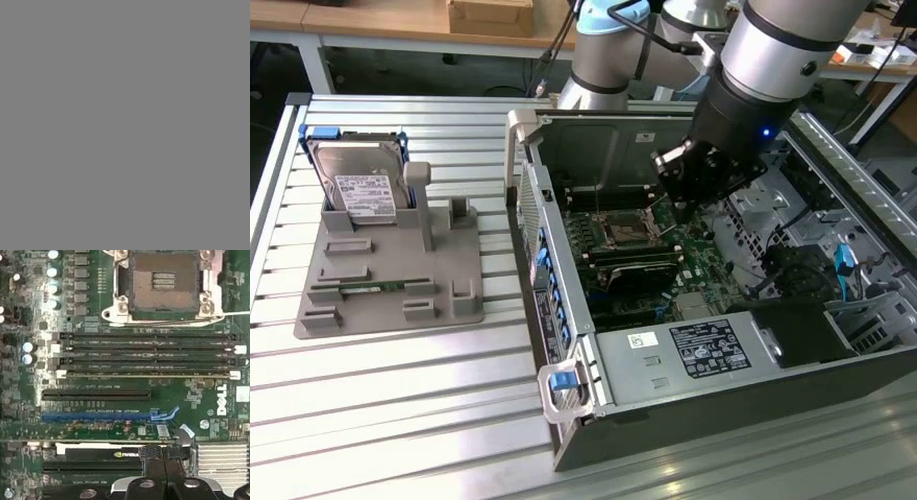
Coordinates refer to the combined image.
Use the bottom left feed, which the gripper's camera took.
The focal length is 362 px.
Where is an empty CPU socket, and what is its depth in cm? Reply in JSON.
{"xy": [162, 279], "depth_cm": 30.4}
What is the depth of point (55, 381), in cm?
30.2
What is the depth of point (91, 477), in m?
0.302
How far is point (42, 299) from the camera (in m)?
0.302
